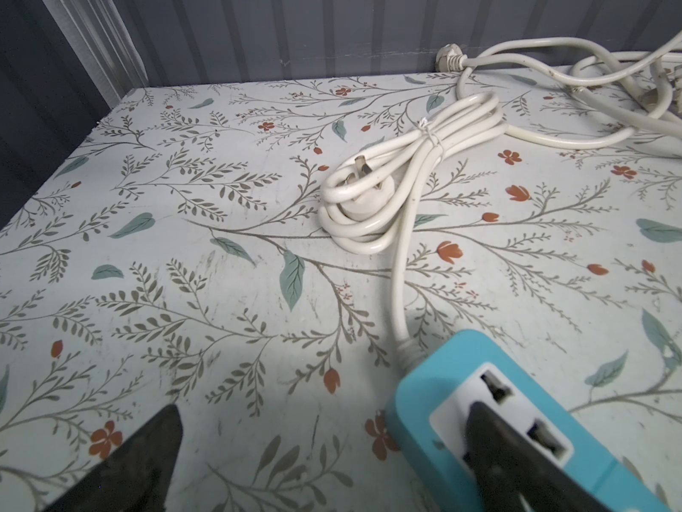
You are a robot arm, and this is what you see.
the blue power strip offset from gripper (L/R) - Right 4.3 centimeters.
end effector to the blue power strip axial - 1.6 centimeters.
